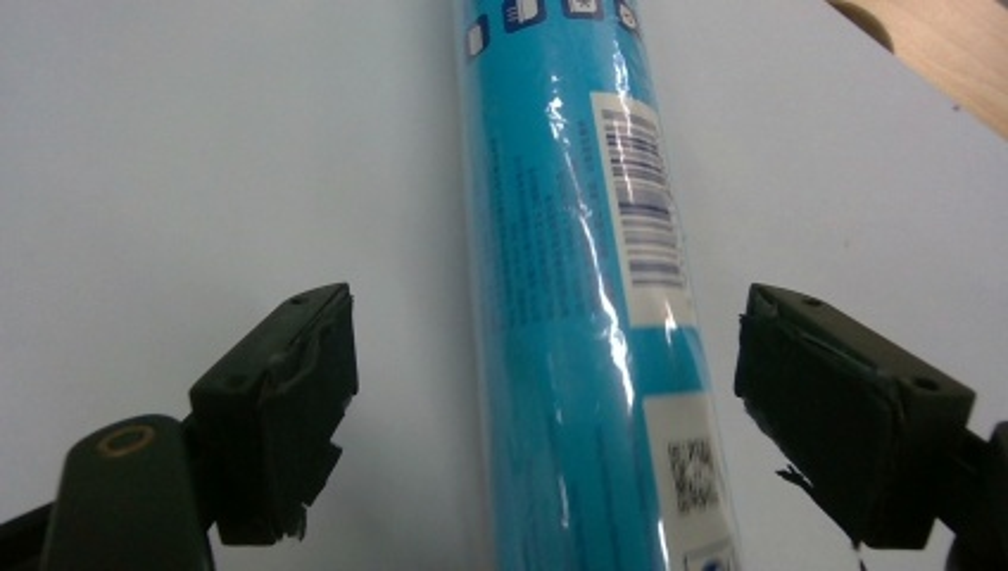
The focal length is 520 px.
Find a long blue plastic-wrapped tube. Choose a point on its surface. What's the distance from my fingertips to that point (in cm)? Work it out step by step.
Where the fingertips would meet: pixel (544, 315), depth ~ 11.2 cm
Long blue plastic-wrapped tube: pixel (607, 474), depth ~ 10.6 cm
Ahead = object depth - fingertip depth = 10.6 - 11.2 = -0.6 cm
Right of the fingertips ~ 1.3 cm
Down from the fingertips ~ 3.2 cm
Distance = sqrt(ahead**2 + right**2 + down**2) = sqrt((-0.6)**2 + 1.3**2 + 3.2**2) = 3.5 cm
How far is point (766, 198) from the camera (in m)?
0.20
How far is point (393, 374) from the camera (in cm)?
16.5
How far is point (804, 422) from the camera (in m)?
0.08
